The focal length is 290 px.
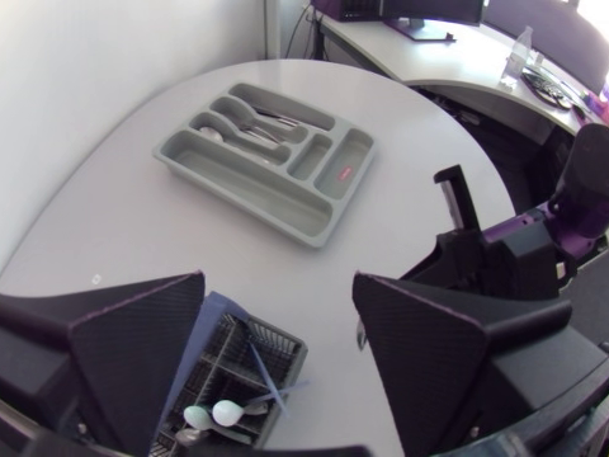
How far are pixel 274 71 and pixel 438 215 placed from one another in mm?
584

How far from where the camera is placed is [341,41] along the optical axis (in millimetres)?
986

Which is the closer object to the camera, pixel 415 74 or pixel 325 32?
pixel 415 74

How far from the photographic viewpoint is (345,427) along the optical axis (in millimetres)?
326

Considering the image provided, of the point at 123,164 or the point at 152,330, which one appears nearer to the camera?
the point at 152,330

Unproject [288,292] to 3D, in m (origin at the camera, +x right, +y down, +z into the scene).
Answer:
(-0.023, 0.096, 0.422)

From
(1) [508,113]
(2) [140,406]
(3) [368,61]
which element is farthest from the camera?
(1) [508,113]

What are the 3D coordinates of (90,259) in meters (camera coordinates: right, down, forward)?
(-0.383, 0.064, 0.414)

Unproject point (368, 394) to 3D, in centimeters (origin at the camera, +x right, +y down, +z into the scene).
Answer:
(9.4, 23.3, 35.1)

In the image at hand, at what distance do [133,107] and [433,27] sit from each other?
1376mm

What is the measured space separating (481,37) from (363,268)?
1.68 meters

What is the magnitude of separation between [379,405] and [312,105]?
0.57 m

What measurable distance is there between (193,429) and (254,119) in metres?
0.57

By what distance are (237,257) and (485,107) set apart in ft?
7.15

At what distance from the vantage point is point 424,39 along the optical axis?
0.96 m

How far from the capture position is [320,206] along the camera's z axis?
490 mm

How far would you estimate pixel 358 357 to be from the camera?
0.38 metres

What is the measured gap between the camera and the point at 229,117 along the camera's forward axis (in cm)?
58.7

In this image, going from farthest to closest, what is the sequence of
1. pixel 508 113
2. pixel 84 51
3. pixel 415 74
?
pixel 508 113 → pixel 415 74 → pixel 84 51

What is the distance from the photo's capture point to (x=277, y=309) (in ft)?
1.34

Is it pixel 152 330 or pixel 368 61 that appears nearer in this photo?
pixel 152 330

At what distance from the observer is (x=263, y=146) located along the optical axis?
542 mm

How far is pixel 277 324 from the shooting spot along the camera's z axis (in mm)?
397
